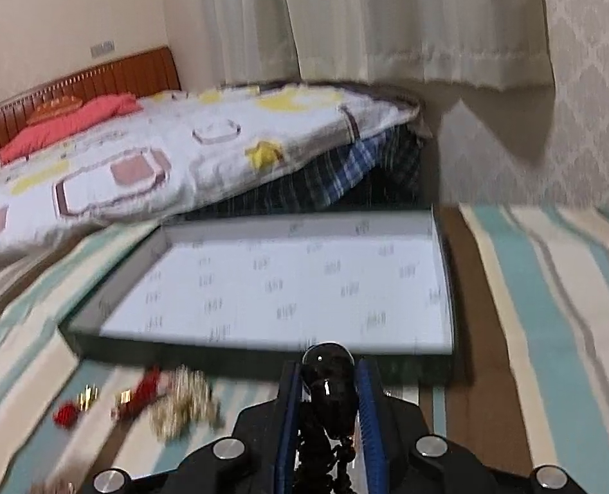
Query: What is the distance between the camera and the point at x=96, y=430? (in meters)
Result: Roughly 0.238 meters from the viewpoint.
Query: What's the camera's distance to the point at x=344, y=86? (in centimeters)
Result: The depth is 115.6 centimeters.
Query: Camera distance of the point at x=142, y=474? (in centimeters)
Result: 20.4 centimeters from the camera.
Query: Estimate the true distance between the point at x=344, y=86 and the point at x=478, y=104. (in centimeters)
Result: Just about 45.6 centimeters.
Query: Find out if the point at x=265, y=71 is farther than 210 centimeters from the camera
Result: No
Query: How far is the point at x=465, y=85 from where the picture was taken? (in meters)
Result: It's 0.851 meters away.
